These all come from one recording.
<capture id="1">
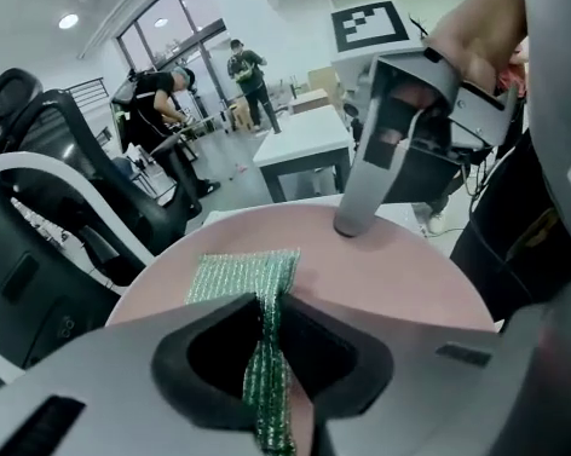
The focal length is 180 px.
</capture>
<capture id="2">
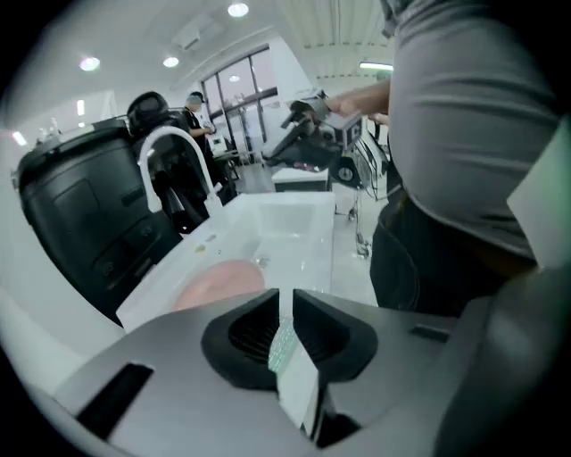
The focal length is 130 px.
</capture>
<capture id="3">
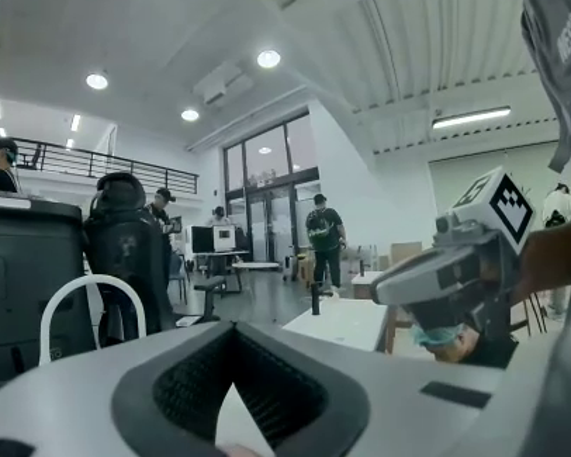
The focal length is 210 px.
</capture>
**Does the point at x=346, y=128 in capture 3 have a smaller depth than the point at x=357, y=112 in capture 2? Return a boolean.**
False

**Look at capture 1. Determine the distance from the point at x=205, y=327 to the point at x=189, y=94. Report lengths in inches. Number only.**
233.2

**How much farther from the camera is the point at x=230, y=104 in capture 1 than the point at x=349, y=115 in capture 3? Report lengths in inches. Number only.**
49.8

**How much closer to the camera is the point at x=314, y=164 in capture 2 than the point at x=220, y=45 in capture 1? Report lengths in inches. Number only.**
107.2

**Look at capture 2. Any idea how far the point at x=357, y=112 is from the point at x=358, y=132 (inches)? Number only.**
1.6

